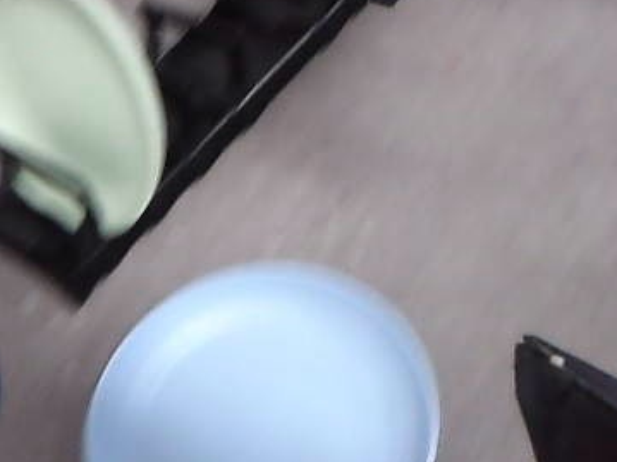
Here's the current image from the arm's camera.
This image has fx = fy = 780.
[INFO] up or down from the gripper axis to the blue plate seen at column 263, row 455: Down.
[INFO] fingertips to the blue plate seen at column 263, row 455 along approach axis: 25.2cm.
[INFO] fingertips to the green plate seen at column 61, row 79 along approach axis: 42.2cm.
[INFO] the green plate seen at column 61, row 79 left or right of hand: Left.
